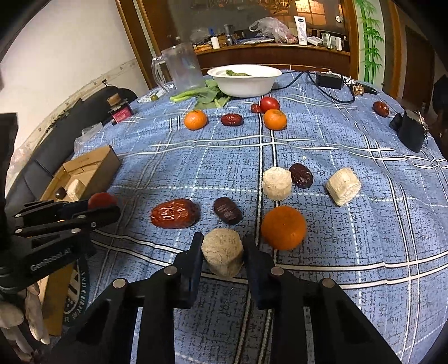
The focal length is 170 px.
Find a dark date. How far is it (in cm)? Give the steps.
Pixel: (227, 210)
Endpoints: (217, 198), (237, 223)
Size in the image = sqrt((237 - 217)^2 + (223 - 198)^2) = 32 px
Real size: about 2.7 cm
Depth = focal length * real size / size in the image = 170 * 2.7 / 32 = 14.3 cm
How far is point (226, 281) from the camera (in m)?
0.116
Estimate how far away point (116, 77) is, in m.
1.045
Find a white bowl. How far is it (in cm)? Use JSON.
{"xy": [244, 81], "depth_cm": 25.6}
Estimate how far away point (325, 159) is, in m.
0.168
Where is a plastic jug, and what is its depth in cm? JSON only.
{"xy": [182, 67], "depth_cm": 32.5}
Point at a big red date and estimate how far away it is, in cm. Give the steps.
Pixel: (175, 214)
Endpoints: (173, 199), (177, 228)
Size in the image = sqrt((177 - 173)^2 + (228 - 199)^2) = 29 px
Real size: about 2.6 cm
Depth = focal length * real size / size in the image = 170 * 2.6 / 29 = 15.2 cm
